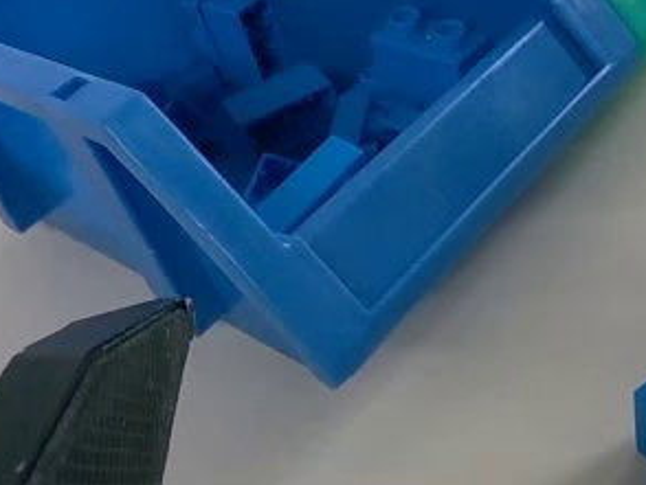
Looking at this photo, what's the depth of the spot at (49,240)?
~29.9 centimeters

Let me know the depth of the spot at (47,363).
~7.8 centimeters

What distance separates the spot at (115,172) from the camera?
~19.0 centimeters

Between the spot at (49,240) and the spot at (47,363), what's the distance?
~23.1 centimeters

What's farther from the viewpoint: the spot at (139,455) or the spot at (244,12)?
The spot at (244,12)

